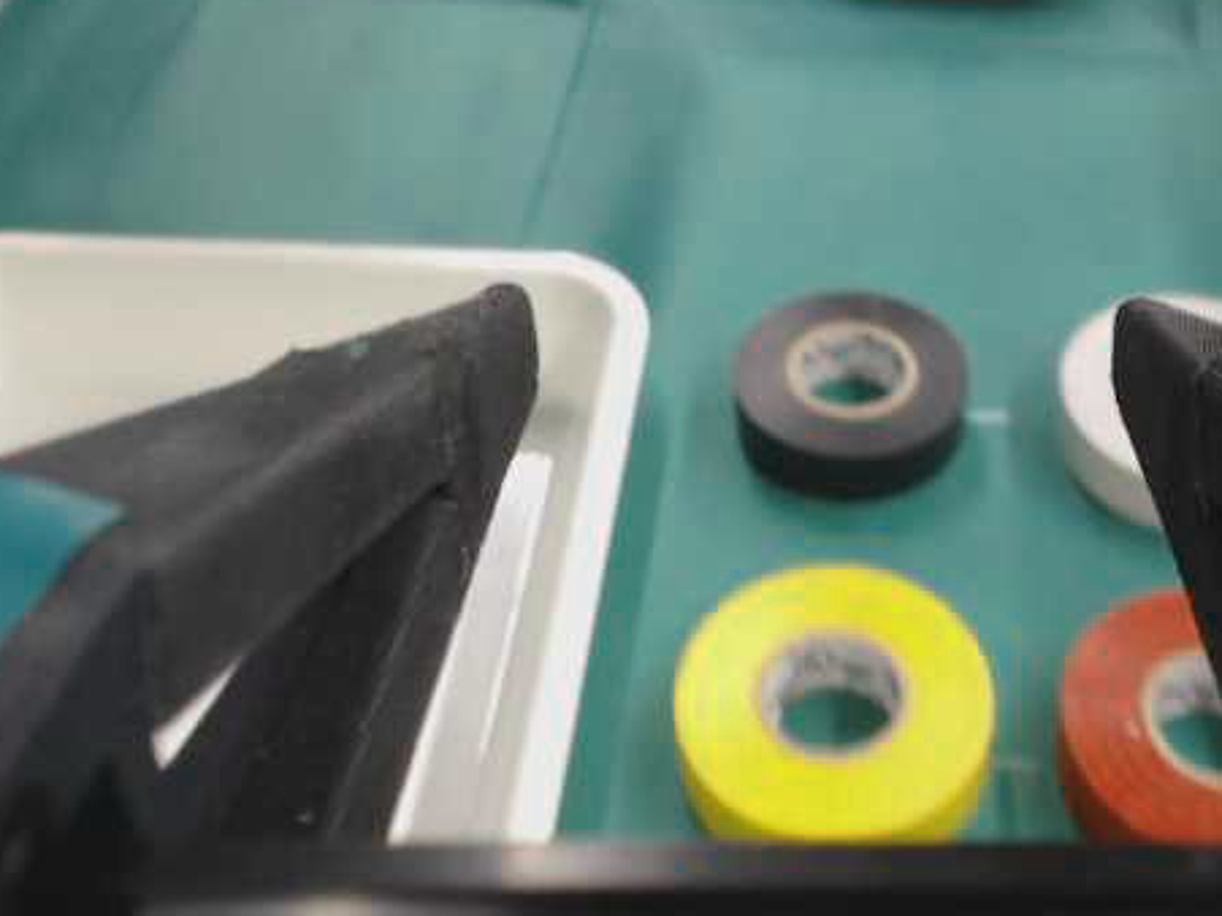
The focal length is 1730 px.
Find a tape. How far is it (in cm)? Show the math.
Pixel: (797, 638)
Edge pixels: (676, 704), (993, 704)
Size in the image = 993 - 676 = 317 px
Actual size: about 7.5 cm
Distance = focal length * actual size / size in the image = 1730 * 7.5 / 317 = 40.9 cm
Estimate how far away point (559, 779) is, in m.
0.38
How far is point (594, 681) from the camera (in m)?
0.43
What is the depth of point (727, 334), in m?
0.53
